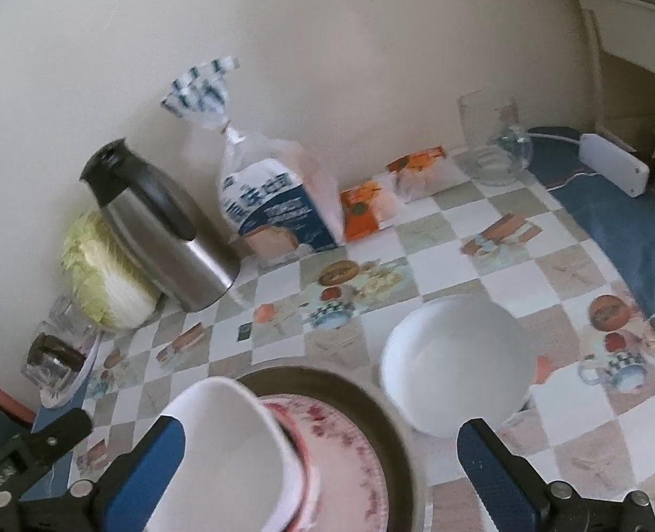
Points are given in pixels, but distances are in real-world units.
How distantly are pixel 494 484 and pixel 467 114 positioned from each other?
430 millimetres

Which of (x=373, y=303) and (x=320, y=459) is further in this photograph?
(x=373, y=303)

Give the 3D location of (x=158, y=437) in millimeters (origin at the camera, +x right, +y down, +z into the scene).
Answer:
(-52, 50, 80)

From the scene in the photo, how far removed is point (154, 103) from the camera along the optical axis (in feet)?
1.354

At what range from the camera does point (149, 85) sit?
39.1 cm

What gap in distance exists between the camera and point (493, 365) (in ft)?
0.733

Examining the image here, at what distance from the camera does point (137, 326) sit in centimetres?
49.7

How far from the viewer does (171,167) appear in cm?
48.3

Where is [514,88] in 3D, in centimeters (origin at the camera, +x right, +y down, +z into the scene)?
(30.6, -31.2, 42.7)

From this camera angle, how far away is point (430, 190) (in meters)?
0.432

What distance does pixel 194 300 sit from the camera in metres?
0.458

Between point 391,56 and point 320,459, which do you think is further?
point 391,56

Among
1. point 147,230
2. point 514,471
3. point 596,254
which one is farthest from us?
point 147,230

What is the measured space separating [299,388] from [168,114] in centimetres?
44.3

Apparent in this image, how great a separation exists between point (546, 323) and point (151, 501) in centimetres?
31.5

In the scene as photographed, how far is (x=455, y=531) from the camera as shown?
16.5 centimetres

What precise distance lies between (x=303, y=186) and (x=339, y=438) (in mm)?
265

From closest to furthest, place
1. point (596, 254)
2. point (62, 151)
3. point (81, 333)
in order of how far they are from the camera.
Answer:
point (596, 254) → point (62, 151) → point (81, 333)

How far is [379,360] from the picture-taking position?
0.297m

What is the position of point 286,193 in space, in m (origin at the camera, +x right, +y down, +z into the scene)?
(-0.047, -0.084, 0.372)

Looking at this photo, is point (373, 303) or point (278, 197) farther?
point (278, 197)

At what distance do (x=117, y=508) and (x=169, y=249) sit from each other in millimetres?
402

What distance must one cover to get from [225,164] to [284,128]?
0.135 m
